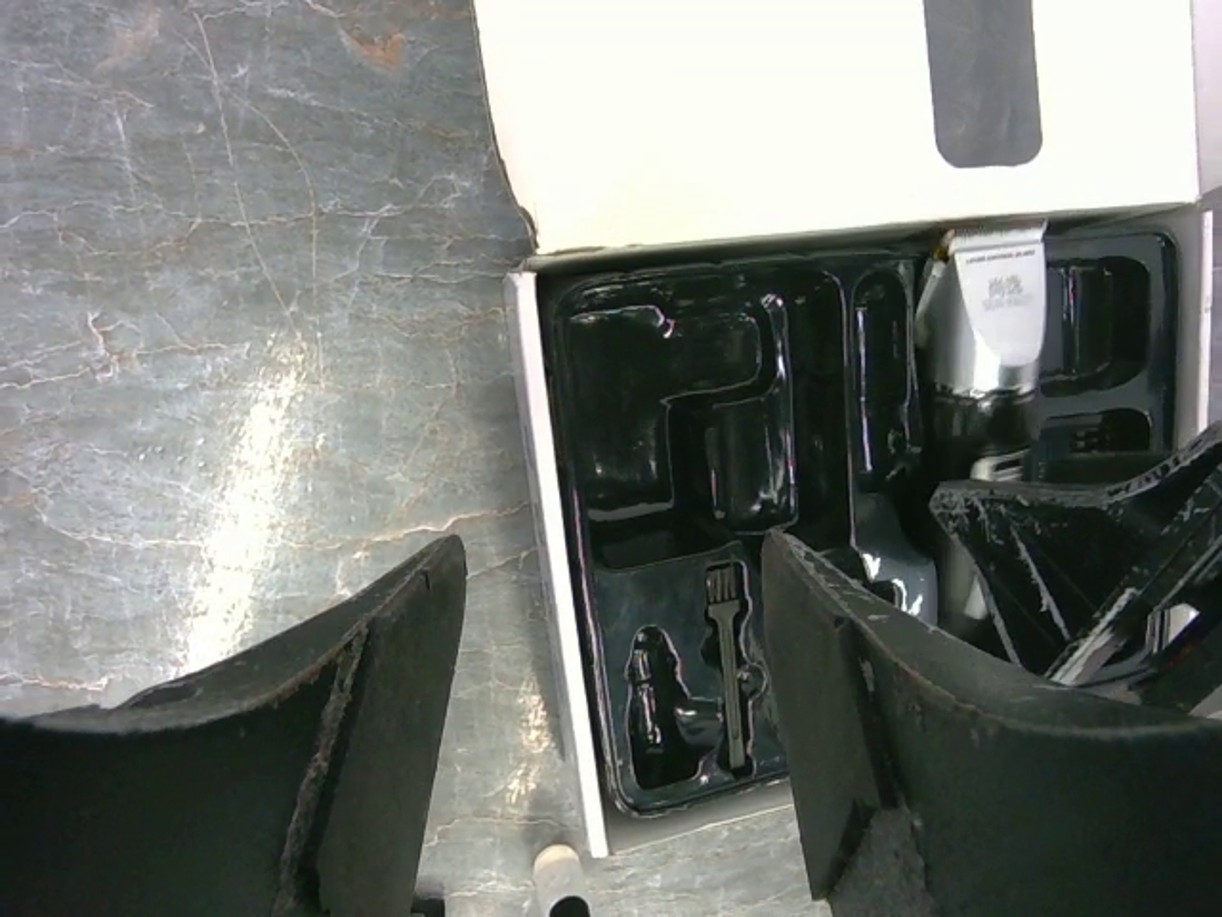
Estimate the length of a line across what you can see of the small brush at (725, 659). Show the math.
Actual size ≈ 7.8 cm
Endpoints: (722, 566), (730, 769)
Size in the image = √((730 − 722)² + (769 − 566)²) = 203 px
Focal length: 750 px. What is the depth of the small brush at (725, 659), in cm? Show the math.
Distance from the camera = focal length × actual size ÷ size in the image = 750 × 7.8 ÷ 203 = 28.8 cm
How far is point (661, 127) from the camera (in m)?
0.232
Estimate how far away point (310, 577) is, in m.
0.284
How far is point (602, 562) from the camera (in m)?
0.258
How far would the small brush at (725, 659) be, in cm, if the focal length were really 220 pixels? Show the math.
Distance from the camera = focal length × actual size ÷ size in the image = 220 × 7.8 ÷ 203 = 8.5 cm
